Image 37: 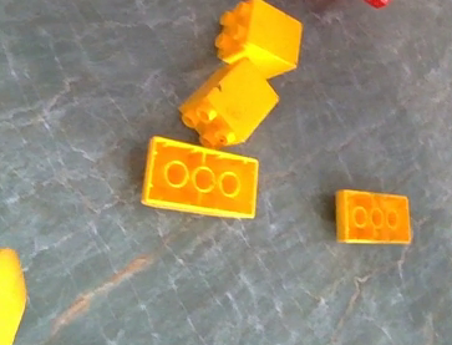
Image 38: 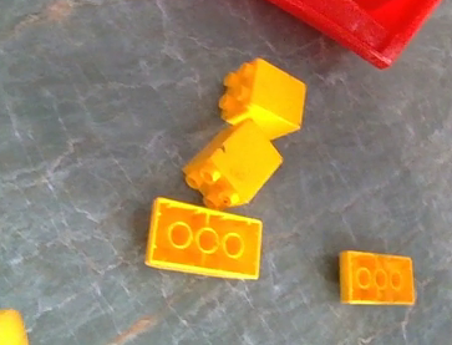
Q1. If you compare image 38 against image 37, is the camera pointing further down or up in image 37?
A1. down

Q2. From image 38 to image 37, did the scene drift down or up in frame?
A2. up

